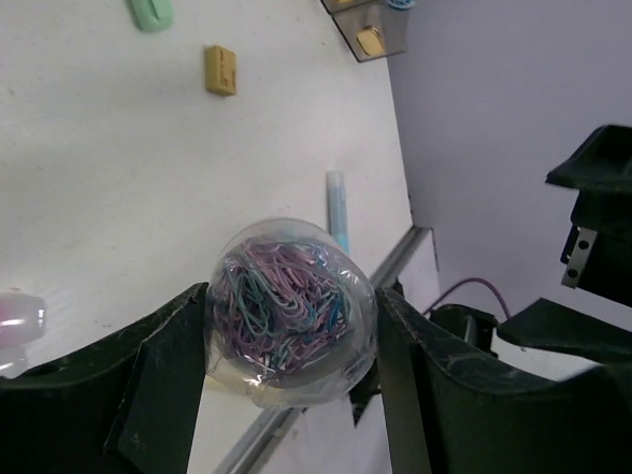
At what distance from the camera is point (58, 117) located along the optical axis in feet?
0.750

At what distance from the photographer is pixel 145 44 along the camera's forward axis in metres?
0.278

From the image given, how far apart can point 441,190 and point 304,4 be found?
426 millimetres

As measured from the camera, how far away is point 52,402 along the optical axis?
0.142 feet

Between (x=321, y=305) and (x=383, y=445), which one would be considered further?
(x=321, y=305)

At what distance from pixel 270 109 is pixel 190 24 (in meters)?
0.103

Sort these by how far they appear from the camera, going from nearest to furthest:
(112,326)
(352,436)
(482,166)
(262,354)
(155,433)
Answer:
1. (155,433)
2. (262,354)
3. (112,326)
4. (352,436)
5. (482,166)

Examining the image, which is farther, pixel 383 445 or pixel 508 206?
pixel 508 206

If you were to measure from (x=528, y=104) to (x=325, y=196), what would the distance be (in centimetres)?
38.5

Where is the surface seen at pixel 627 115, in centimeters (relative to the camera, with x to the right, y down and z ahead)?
(43.5, -17.0, 59.6)

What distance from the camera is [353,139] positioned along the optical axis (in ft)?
1.767

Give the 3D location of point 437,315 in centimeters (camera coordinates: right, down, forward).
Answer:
(15.4, 9.9, 53.4)

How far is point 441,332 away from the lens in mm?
96

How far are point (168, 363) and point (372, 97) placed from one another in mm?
569

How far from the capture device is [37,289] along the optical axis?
218mm

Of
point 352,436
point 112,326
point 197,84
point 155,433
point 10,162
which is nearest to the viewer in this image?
point 155,433

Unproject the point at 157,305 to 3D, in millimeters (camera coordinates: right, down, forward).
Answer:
(-108, 47, 283)

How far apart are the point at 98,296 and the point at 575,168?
10.38 inches

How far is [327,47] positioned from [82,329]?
1.293ft

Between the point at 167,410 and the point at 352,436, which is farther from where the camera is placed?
the point at 352,436

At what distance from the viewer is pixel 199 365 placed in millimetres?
95

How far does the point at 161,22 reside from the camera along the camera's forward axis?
0.895 ft

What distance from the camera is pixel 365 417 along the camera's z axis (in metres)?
0.103
